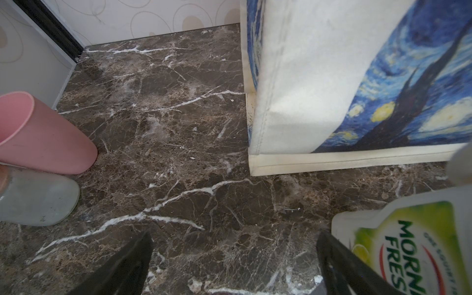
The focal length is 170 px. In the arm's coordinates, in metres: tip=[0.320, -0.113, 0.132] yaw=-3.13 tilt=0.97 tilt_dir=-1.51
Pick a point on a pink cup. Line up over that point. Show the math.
Pink cup: at (43, 143)
Spot straight below the gripper: (242, 242)
Gap right in the image: about -0.231 m
Gap up in the image: about 0.097 m
Image right, in the arm's axes = (cos(yaw), sin(yaw)) = (cos(-3.13), sin(-3.13)) = (-1.000, -0.012)
Image up, in the arm's axes = (-sin(yaw), cos(yaw)) = (0.012, -1.000)
Move = gap right * image right + gap up * image up = -0.231 * (-1.000, -0.012) + 0.097 * (0.012, -1.000) = (0.232, -0.094) m
Goal = tip + move = (0.320, -0.113) + (0.232, -0.094) = (0.552, -0.207) m
Length of the move = sqrt(0.232^2 + (-0.094)^2) = 0.250 m
Lined up before the move (within 0.02 m)? 0.250 >= 0.02, so no
